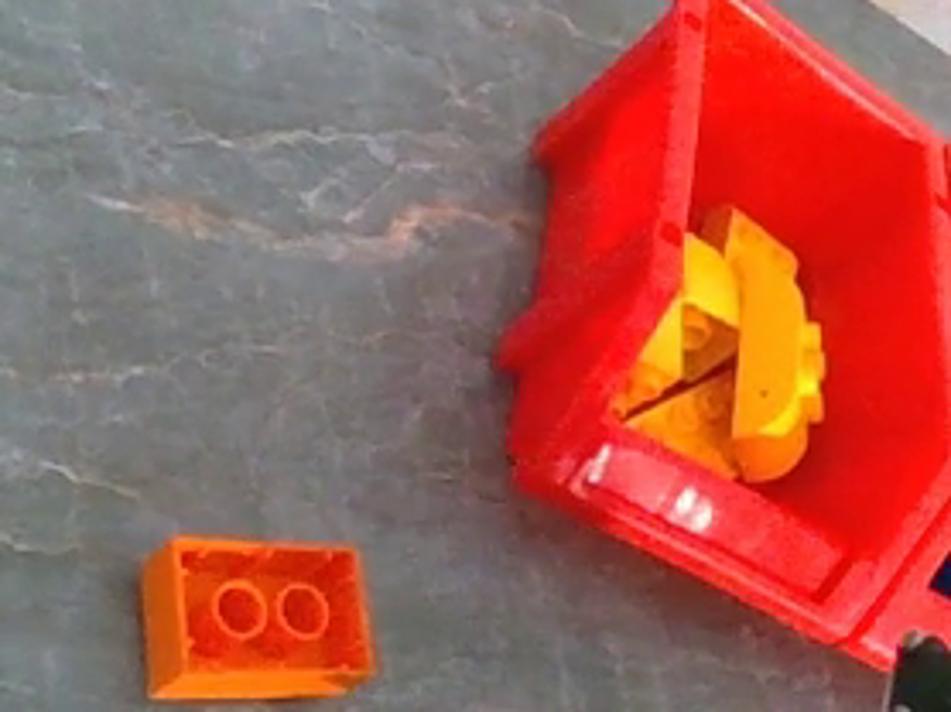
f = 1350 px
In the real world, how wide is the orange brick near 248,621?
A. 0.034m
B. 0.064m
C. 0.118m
A

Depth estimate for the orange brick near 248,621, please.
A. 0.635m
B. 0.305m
B

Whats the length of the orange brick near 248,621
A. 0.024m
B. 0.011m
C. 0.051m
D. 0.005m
C

